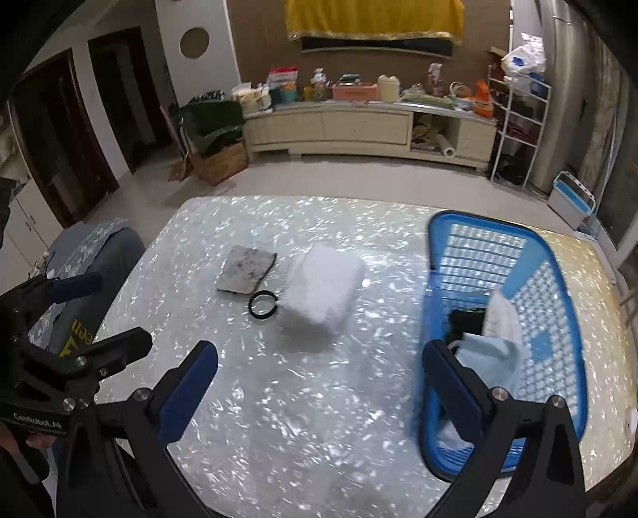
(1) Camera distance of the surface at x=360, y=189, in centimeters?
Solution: Estimated at 123.2 centimeters.
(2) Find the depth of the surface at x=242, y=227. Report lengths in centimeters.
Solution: Roughly 46.5 centimeters from the viewpoint.
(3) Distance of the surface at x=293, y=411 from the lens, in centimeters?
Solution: It's 24.9 centimeters away.
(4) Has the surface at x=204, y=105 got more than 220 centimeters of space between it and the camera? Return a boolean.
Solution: False
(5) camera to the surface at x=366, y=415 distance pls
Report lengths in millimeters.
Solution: 239 millimeters, roughly.
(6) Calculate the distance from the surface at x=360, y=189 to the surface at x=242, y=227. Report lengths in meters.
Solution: It comes to 0.917 meters.
